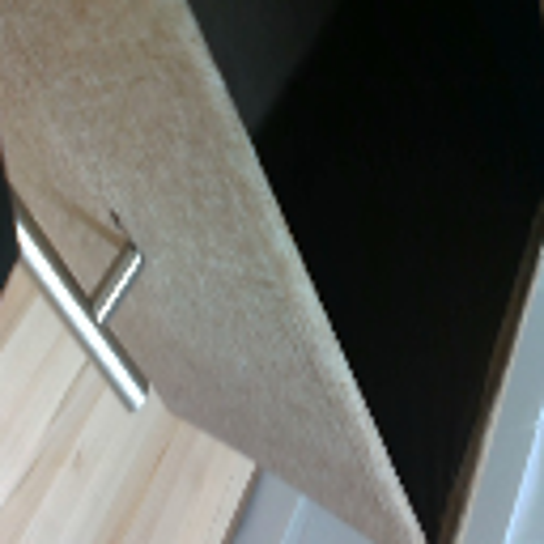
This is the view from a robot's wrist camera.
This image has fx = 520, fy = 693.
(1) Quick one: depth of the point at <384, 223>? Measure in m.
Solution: 0.334 metres
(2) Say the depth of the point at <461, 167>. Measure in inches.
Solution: 13.0 inches
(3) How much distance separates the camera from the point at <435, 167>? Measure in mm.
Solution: 339 millimetres
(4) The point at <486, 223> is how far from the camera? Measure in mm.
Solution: 299 millimetres
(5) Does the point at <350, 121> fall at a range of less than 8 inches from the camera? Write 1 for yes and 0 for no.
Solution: 0
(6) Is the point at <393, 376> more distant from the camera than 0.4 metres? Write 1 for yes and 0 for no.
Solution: 0
